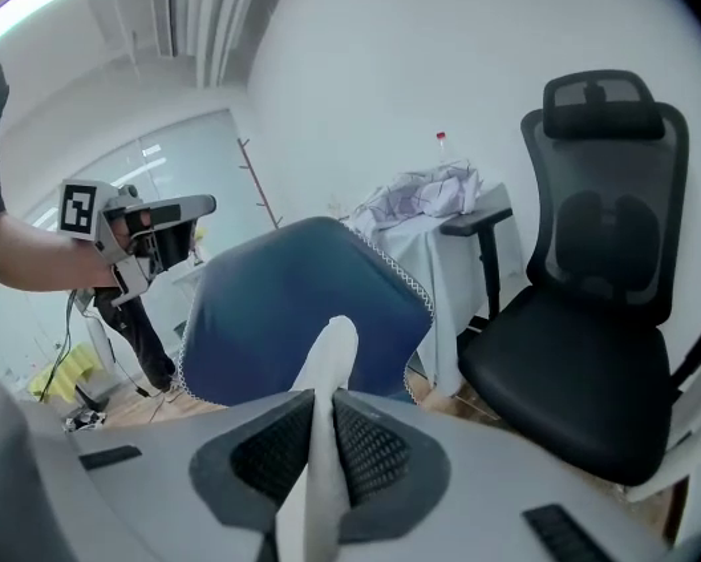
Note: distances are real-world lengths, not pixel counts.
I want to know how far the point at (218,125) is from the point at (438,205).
About 2400 mm.
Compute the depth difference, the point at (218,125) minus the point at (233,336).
About 1250 mm.
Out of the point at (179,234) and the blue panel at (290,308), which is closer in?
The point at (179,234).
